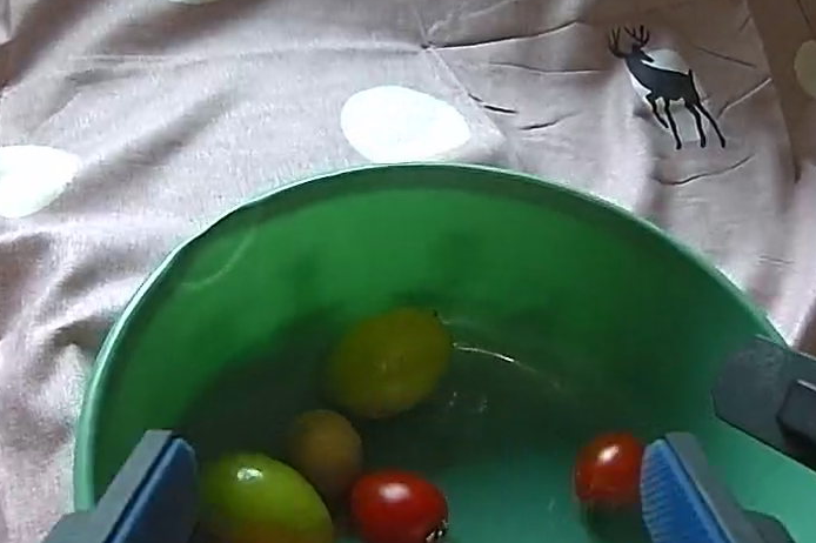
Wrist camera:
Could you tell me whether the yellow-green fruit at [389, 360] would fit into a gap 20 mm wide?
No.
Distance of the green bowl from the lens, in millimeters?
256 mm.
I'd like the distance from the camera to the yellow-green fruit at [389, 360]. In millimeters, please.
237 mm.
